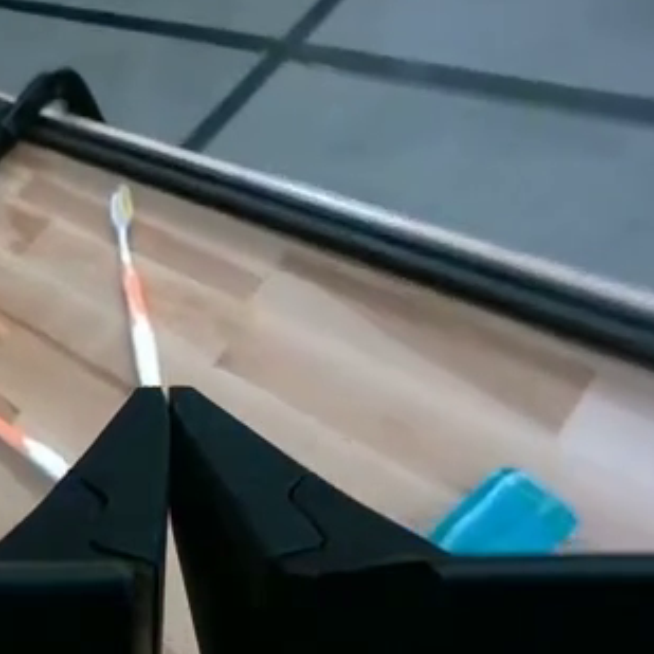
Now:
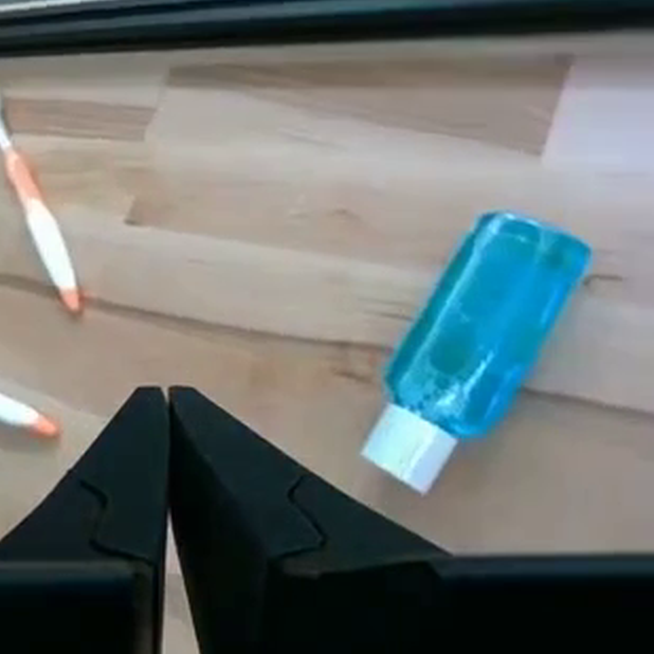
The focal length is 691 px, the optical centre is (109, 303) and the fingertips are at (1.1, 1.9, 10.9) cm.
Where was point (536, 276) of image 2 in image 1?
[535, 525]
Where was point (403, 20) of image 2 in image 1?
[480, 295]
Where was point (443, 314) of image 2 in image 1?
[461, 529]
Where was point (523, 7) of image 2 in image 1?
[575, 325]
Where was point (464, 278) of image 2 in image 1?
[481, 507]
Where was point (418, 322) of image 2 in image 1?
[440, 529]
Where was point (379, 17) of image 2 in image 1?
[463, 286]
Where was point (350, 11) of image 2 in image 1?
[440, 271]
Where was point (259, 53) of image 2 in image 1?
[357, 272]
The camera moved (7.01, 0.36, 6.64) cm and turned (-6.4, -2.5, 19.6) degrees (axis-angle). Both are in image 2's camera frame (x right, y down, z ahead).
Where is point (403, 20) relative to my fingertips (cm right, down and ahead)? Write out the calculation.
Same point in image 1: (480, 295)
Lens distortion: small
With the camera's turn undone = (480, 295) rotated by (6.4, 2.5, -19.6) degrees = (488, 83)
Parallax in x = 488 - 403 = 85 px
Pixels from centre = 488 - 109 = 379 px
Depth = (focal length · move right - pixels from centre · move ahead) / parallax = (691 · 7.01 - 379 · 6.64) / 85 = (4843.91 - 2516.56) / 85 = 2327.35 / 85 = 27.4 cm
Right of the camera = (x - centre x) · depth / focal length = (403 - 109) · 27.4 / 691 = 11.7 cm
Down from the camera = (y - centre y) · depth / focal length = (20 - 303) · 27.4 / 691 = -11.2 cm
Offset = (right, down, depth) - fingertips = (11.7, -11.2, 27.4) - (1.1, 1.9, 10.9) = (10.6, -13.1, 16.5) cm
If I closed now, would that point be between the fingertips? no
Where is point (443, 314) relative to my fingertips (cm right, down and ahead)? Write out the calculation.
Same point in image 1: (461, 529)
Lens distortion: small
With the camera's turn undone = (461, 529) rotated by (6.4, 2.5, -19.6) degrees = (535, 317)
Parallax in x = 535 - 443 = 92 px
Pixels from centre = 535 - 109 = 426 px
Depth = (focal length · move right - pixels from centre · move ahead) / parallax = (691 · 7.01 - 426 · 6.64) / 92 = (4843.91 - 2828.64) / 92 = 2015.27 / 92 = 21.9 cm
Right of the camera = (x - centre x) · depth / focal length = (443 - 109) · 21.9 / 691 = 10.6 cm
Down from the camera = (y - centre y) · depth / focal length = (314 - 303) · 21.9 / 691 = 0.3 cm
Offset = (right, down, depth) - fingertips = (10.6, 0.3, 21.9) - (1.1, 1.9, 10.9) = (9.5, -1.6, 11.0) cm
If I closed now, would that point be between the fingertips? no
